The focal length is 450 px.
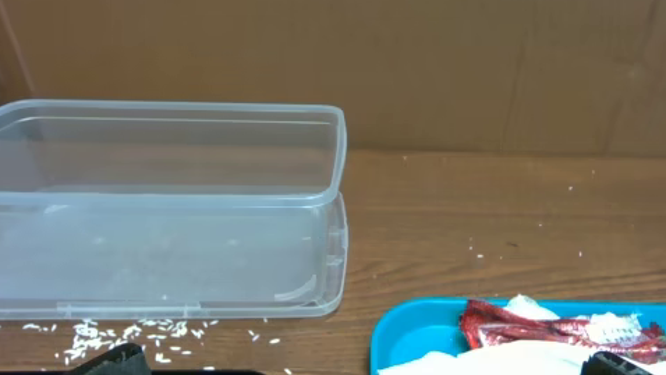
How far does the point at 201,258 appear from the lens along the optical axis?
31.4cm

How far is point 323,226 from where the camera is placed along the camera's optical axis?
293 mm

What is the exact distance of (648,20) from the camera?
510 mm

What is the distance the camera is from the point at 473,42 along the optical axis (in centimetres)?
53.3

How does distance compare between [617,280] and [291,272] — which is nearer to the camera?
[291,272]

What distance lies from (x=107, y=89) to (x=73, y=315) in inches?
13.35

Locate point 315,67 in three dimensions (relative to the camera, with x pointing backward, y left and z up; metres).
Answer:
(-0.559, 0.020, 0.144)

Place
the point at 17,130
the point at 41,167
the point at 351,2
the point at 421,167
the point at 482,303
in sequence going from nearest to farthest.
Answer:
the point at 482,303 < the point at 17,130 < the point at 41,167 < the point at 351,2 < the point at 421,167

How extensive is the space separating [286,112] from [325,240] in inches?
6.21

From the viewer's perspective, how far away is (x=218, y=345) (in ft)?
1.034

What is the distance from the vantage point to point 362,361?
0.300 metres

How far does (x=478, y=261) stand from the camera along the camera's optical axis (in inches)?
15.52

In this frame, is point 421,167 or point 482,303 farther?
point 421,167

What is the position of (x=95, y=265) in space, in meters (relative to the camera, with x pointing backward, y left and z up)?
(-0.321, 0.163, -0.054)

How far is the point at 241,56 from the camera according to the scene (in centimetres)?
55.7

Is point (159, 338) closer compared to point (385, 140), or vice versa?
point (159, 338)

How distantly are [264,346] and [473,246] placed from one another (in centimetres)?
21.4

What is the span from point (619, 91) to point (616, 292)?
1.029 ft

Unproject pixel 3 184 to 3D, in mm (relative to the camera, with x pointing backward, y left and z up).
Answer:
(-429, 296, 2)

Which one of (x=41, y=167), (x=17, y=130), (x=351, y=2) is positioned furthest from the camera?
(x=351, y=2)

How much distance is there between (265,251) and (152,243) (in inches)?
2.90

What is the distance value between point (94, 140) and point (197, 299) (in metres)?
0.219

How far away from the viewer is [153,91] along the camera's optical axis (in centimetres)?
58.4
